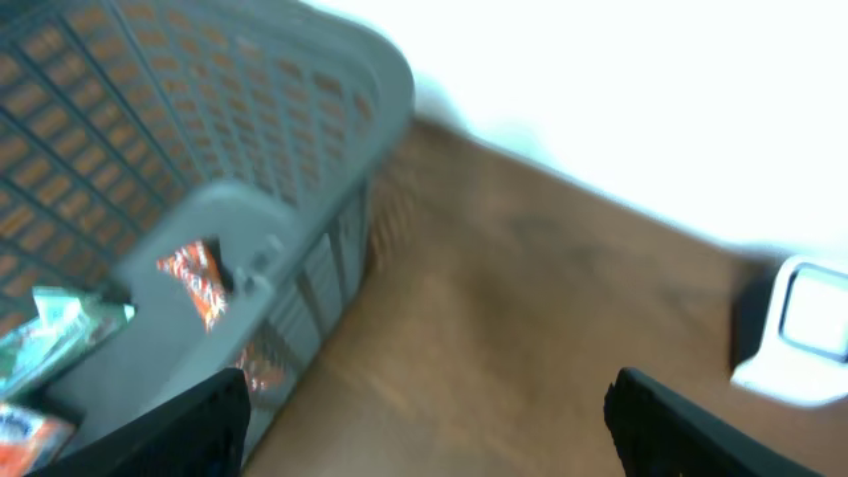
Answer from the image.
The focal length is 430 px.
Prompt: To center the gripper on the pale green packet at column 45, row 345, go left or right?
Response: left

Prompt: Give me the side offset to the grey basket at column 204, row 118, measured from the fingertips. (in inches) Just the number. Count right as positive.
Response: -8.6

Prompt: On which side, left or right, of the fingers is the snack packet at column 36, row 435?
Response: left

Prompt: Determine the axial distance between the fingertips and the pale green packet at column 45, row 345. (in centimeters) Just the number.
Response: 21.7

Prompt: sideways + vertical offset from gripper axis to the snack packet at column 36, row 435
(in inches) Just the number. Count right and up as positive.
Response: (-12.5, -8.8)

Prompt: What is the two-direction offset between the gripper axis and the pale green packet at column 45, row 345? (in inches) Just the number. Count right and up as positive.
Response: (-12.9, -6.7)

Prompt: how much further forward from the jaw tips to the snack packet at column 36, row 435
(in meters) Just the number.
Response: 0.169

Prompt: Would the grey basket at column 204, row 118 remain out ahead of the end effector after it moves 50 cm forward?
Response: no

